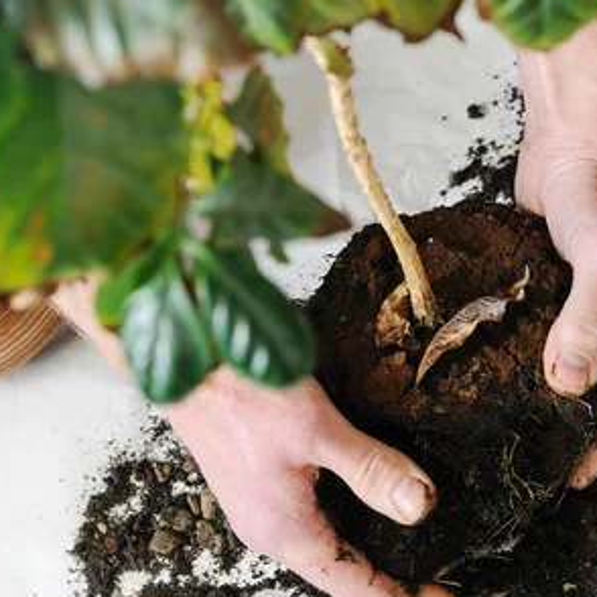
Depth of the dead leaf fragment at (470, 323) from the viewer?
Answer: The image puts the dead leaf fragment at (470, 323) at a depth of 62.9 cm.
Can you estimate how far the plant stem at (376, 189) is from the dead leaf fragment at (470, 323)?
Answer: Taking depth into account, the dead leaf fragment at (470, 323) and the plant stem at (376, 189) are 7.5 cm apart.
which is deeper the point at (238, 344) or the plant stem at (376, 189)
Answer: Given the point at (238, 344) and the plant stem at (376, 189), the farther one from the lens is the plant stem at (376, 189).
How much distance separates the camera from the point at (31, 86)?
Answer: From the look of it, the point at (31, 86) is 42.1 cm from the camera.
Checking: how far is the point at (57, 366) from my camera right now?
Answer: The distance from the camera to the point at (57, 366) comes out to 82.6 cm.
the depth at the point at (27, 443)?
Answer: The z-distance from the camera to the point at (27, 443) is 80.6 cm.
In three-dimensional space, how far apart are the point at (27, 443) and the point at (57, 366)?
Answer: The segment joining the point at (27, 443) and the point at (57, 366) has a length of 4.4 cm.
